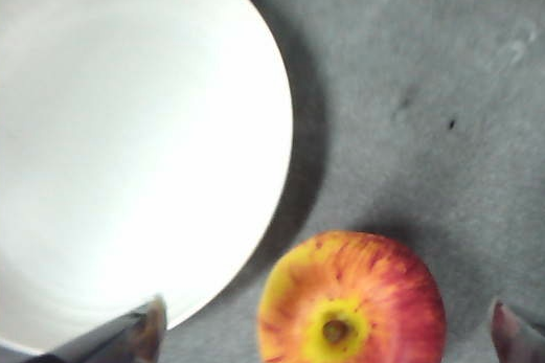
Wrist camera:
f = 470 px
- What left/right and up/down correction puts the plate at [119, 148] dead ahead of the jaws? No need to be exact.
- It needs 111 millimetres left and 18 millimetres up.
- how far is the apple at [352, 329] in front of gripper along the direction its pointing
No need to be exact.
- About 19 millimetres along the axis.
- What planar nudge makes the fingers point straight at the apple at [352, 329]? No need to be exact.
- 7 millimetres right and 19 millimetres down in the end effector's frame.
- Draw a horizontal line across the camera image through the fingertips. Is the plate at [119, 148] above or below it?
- The plate at [119, 148] appears above the fingertips in the camera image.
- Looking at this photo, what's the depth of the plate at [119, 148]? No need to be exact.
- Maybe 248 millimetres.
